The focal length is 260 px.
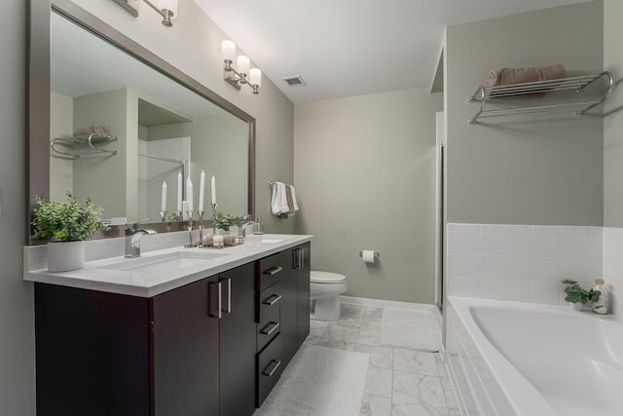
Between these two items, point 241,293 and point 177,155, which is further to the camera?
point 177,155

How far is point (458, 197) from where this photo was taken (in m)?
1.80

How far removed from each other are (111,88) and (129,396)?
4.09ft

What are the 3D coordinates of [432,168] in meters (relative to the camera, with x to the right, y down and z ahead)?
(1.27, -0.42, 2.74)

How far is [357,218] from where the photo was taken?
2.97m

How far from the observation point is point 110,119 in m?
1.19

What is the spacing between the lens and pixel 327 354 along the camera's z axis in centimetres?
195

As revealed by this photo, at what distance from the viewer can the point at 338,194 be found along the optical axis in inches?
120

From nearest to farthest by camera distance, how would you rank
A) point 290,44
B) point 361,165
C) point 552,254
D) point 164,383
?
point 164,383 → point 552,254 → point 290,44 → point 361,165

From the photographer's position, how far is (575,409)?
119 cm

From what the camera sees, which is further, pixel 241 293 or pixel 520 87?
pixel 520 87

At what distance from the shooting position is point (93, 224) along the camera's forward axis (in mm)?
968

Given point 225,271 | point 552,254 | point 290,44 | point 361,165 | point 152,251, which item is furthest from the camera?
point 361,165

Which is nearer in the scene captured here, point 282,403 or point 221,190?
point 282,403

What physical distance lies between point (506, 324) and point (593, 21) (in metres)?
1.92

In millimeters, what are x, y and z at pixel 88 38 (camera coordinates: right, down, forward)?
(-933, -707, 1093)

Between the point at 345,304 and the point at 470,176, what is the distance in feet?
6.27

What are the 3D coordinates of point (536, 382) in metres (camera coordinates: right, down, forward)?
(1.14, 0.88, 1.32)

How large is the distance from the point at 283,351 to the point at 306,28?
2212 mm

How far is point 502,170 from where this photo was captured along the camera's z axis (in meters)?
1.73

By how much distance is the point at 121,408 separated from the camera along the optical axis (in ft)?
2.60

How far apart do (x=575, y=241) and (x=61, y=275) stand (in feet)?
8.49

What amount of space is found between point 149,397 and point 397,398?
4.33 ft
